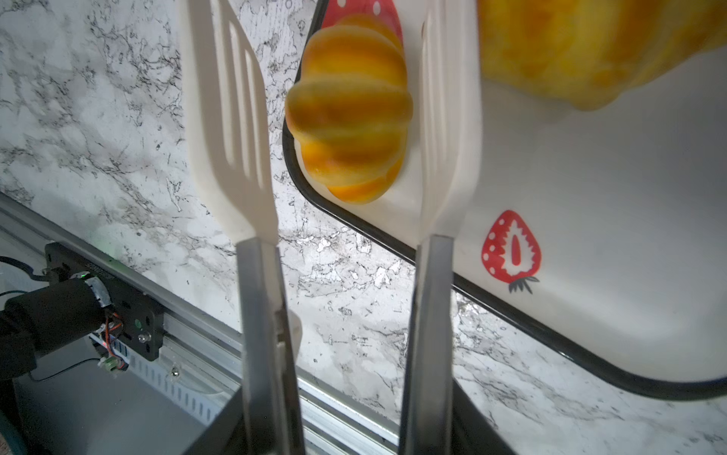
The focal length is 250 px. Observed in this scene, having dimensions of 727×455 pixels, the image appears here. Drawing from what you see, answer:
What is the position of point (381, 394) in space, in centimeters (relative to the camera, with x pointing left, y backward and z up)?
(-2.3, -20.3, -13.2)

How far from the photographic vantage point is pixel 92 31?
238 mm

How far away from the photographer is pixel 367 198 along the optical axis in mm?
149

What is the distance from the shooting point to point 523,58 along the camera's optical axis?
4.09 inches

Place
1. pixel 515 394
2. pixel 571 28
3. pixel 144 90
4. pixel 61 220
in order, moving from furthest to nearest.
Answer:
pixel 61 220, pixel 144 90, pixel 515 394, pixel 571 28

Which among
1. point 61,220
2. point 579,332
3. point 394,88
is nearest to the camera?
point 394,88

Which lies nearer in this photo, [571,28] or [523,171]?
[571,28]

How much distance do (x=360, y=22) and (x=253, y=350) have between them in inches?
5.67

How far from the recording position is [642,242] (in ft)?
0.42

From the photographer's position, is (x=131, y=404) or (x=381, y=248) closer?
(x=381, y=248)

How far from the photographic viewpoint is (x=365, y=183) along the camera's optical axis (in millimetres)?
138

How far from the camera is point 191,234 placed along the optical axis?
24.3cm

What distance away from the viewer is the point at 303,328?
217 millimetres

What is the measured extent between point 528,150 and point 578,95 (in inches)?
1.48

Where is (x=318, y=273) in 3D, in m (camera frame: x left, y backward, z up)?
(0.027, -0.202, -0.040)

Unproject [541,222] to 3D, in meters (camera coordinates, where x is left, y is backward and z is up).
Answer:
(-0.105, -0.141, -0.002)

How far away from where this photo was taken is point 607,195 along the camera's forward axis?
0.13 meters

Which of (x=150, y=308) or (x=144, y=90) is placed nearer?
(x=144, y=90)

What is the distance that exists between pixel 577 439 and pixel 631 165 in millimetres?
157

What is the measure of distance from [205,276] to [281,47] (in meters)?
0.20

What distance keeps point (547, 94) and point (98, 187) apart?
40.3cm

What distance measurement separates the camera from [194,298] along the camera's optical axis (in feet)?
0.85

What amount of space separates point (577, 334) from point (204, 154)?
0.645 feet
